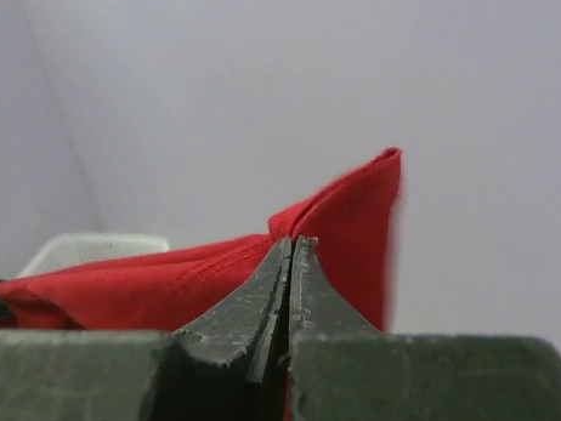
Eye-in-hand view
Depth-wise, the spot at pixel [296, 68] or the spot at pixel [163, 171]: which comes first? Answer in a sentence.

Of the spot at pixel [296, 68] and the spot at pixel [163, 171], the camera is closer to the spot at pixel [296, 68].

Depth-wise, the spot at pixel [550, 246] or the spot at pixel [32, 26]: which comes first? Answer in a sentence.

Of the spot at pixel [550, 246] and the spot at pixel [32, 26], the camera is closer to the spot at pixel [550, 246].

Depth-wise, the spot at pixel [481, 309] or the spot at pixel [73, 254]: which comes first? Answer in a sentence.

Of the spot at pixel [481, 309] and the spot at pixel [73, 254], the camera is closer to the spot at pixel [481, 309].

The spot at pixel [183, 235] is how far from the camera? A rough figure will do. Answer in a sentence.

The picture puts the spot at pixel [183, 235] at a depth of 40 inches.

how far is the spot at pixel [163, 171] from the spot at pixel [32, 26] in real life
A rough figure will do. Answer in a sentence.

The vector from the spot at pixel [32, 26] to the spot at pixel [163, 171] has a length of 14 inches.

